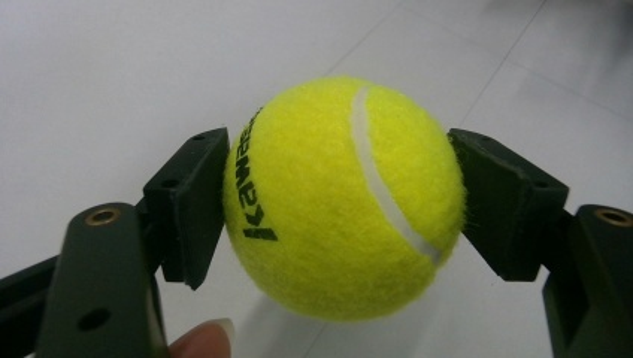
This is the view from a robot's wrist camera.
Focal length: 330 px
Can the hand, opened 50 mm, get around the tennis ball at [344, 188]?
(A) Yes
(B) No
B

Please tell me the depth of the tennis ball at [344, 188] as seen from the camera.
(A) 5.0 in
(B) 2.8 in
B

